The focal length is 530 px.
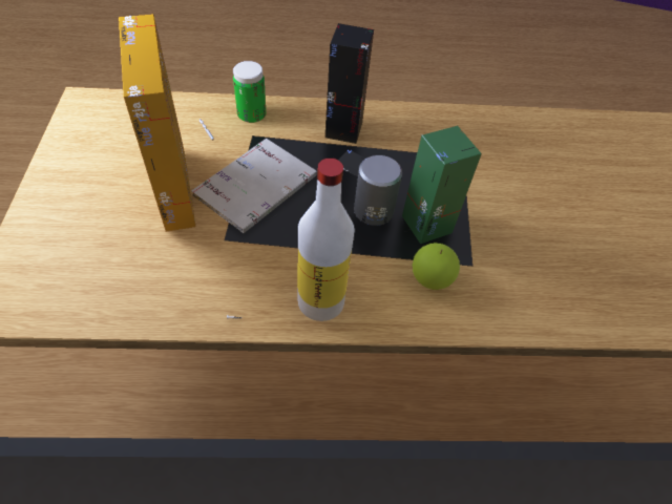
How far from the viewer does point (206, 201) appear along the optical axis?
0.968m

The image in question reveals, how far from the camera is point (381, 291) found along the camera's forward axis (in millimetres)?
888

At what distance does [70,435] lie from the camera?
1449mm

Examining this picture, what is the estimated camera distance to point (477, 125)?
1.159 m

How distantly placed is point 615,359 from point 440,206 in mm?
1150

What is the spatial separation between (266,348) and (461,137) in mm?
450

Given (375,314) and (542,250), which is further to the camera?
(542,250)

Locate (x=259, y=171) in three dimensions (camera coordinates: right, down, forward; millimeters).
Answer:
(-146, -154, 1020)

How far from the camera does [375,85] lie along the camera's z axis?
8.068 feet

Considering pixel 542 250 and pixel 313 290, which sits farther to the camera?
pixel 542 250

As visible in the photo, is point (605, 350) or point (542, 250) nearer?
point (605, 350)

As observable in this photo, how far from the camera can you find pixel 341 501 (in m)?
0.757

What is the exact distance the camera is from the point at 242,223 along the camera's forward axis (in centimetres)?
94.2

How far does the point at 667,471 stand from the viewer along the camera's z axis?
646 millimetres

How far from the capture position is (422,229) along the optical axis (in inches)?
36.51

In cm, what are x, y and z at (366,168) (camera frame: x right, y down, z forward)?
(5.2, -14.1, 90.3)

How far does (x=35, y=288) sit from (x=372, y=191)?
567 millimetres

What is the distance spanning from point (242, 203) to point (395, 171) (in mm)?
283

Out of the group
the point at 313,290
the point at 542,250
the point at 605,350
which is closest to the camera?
the point at 313,290

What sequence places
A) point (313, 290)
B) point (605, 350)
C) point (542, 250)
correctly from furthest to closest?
point (542, 250), point (605, 350), point (313, 290)

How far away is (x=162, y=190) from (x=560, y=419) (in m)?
1.307

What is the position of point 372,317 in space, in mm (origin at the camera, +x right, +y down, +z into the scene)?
(58, 105, 857)

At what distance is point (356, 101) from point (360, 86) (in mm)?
35
